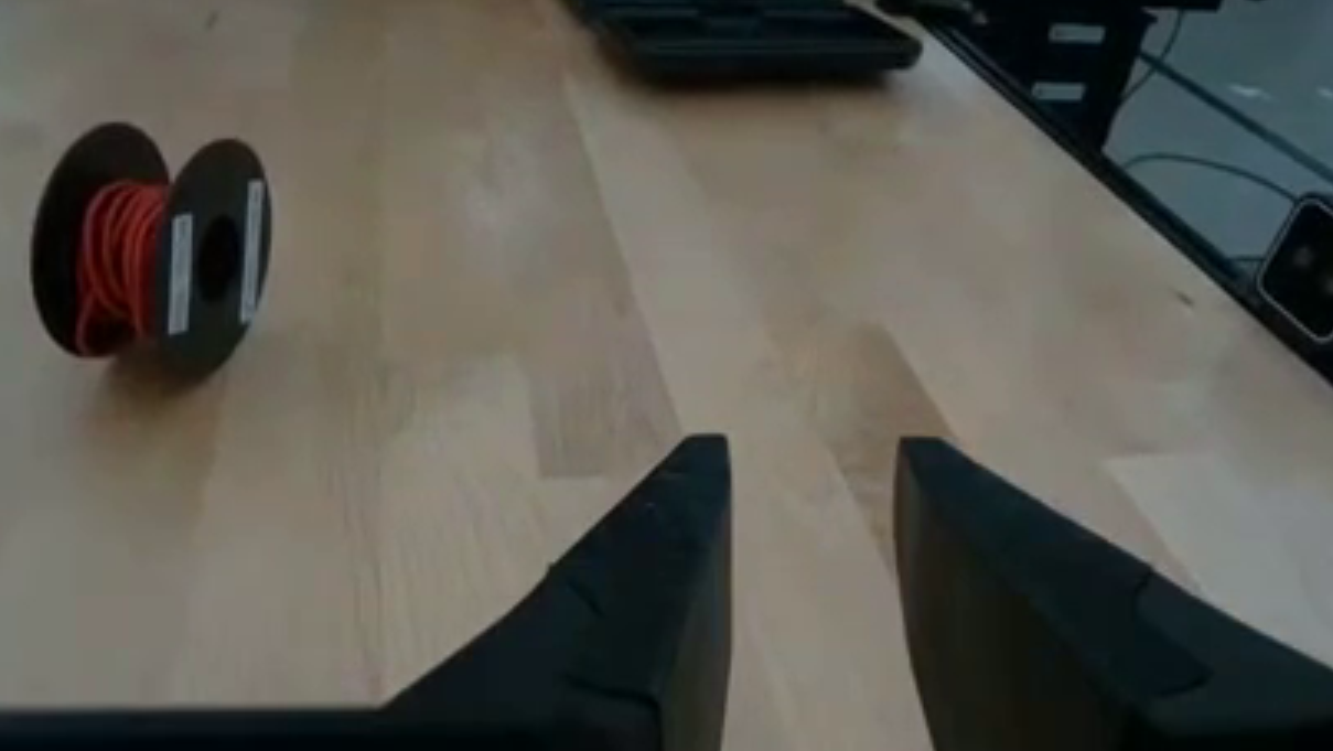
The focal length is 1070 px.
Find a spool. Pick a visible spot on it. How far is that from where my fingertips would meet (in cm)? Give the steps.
Where the fingertips would meet: at (817, 487), depth: about 11.0 cm
Spool: at (206, 246), depth: about 29.7 cm
Ahead = object depth - fingertip depth = 29.7 - 11.0 = 18.7 cm
Right of the fingertips: about -15.3 cm
Down from the fingertips: about -3.4 cm
Straight-line distance = sqrt(ahead^2 + right^2 + down^2) = sqrt(18.7^2 + (-15.3)^2 + (-3.4)^2) = 24.4 cm
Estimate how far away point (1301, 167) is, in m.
2.745
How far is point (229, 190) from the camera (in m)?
0.299
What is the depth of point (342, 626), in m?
0.247
